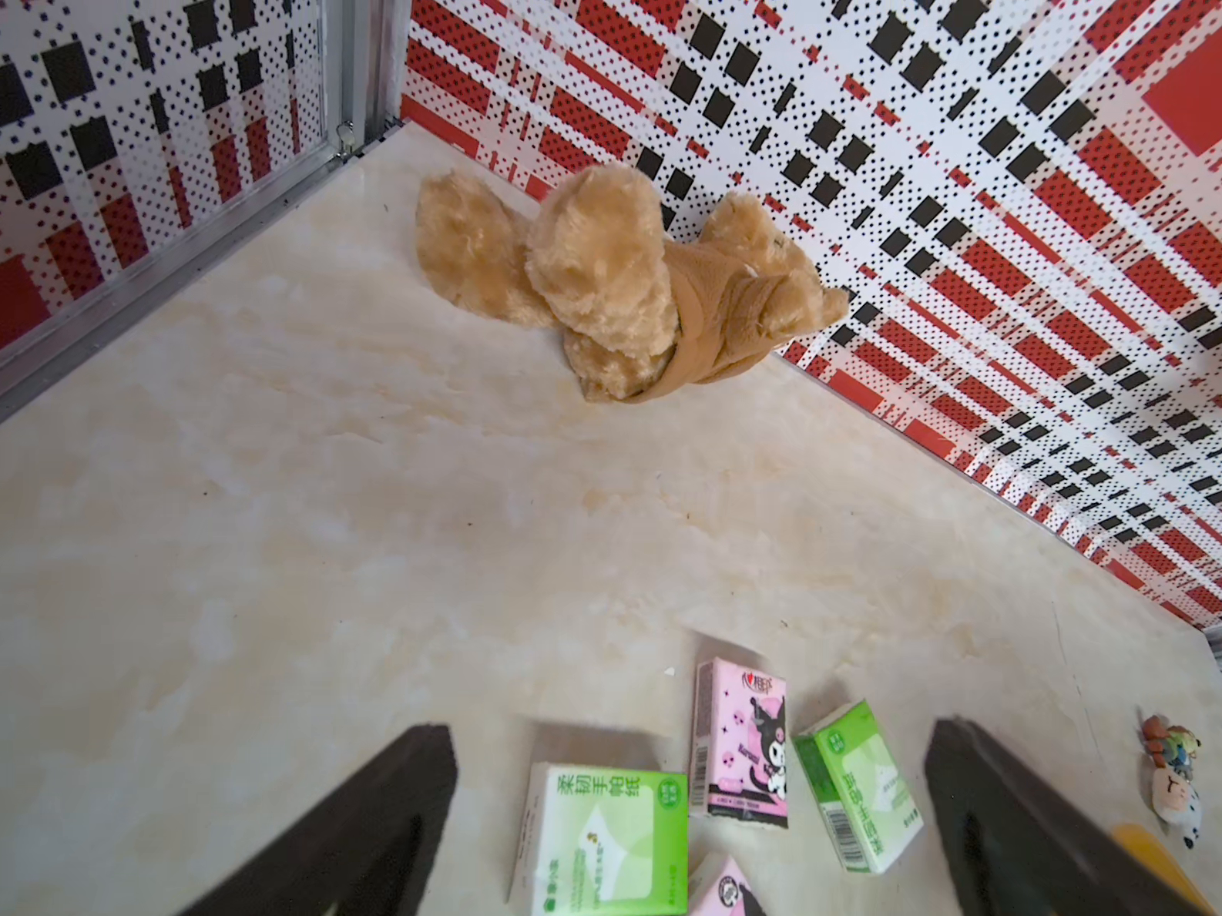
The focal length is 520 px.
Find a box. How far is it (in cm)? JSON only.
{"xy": [601, 844], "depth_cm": 22.9}
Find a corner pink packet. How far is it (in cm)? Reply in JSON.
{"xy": [740, 736], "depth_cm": 28.5}
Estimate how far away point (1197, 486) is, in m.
0.597
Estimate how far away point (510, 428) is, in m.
0.336
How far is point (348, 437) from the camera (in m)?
0.284
